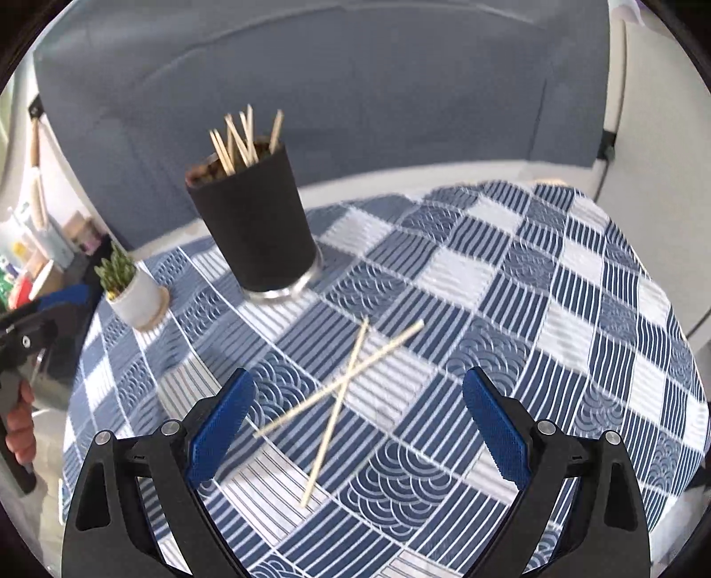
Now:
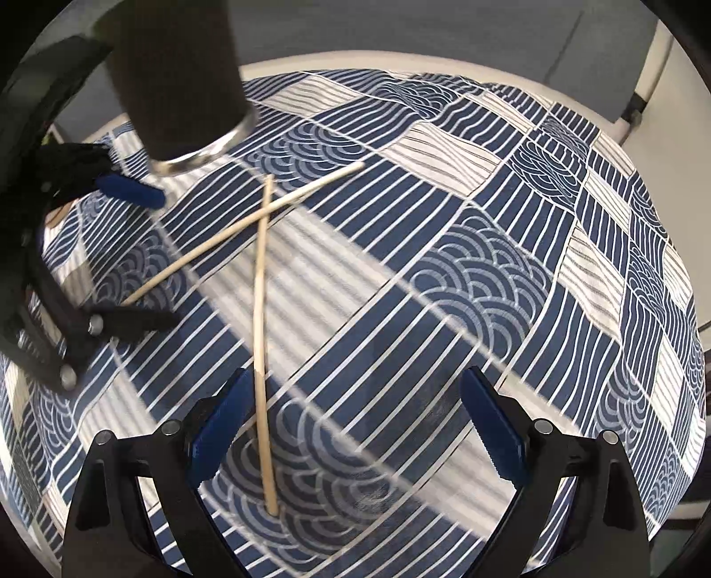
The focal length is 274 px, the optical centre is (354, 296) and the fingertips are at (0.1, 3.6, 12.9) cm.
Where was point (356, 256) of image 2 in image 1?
[414, 359]
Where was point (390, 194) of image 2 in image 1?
[427, 316]
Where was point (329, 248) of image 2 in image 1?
[398, 357]
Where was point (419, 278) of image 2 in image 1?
[450, 365]
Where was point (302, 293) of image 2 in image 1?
[388, 384]
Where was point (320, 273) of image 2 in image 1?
[395, 372]
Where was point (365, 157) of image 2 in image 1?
[406, 290]
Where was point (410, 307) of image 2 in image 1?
[447, 383]
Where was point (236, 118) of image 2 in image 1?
[309, 257]
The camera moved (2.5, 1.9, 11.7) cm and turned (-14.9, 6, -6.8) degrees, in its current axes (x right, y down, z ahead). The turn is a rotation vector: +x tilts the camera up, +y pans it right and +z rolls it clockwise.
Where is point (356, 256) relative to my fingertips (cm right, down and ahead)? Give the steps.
Same point in image 1: (414, 359)
Lens distortion: too large to triangulate
Depth ~ 14.3 cm
Right of the camera = (x - centre x) * depth / focal length = (356 - 354) * 14.3 / 274 = 0.1 cm
Down from the camera = (y - centre y) * depth / focal length = (256 - 296) * 14.3 / 274 = -2.1 cm
Offset = (right, down, depth) - fingertips = (0.1, -2.1, 14.3) - (0.1, 3.6, 12.9) = (0.0, -5.7, 1.4) cm
If I closed now, would that point be between the fingertips? no
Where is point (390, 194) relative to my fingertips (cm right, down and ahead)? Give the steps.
Same point in image 1: (427, 316)
Lens distortion: too large to triangulate
Depth ~ 16.1 cm
Right of the camera ~ 2.2 cm
Down from the camera ~ -6.3 cm
Offset = (right, down, depth) - fingertips = (2.2, -6.3, 16.1) - (0.1, 3.6, 12.9) = (2.1, -9.9, 3.2) cm
If I closed now, would that point be between the fingertips? no
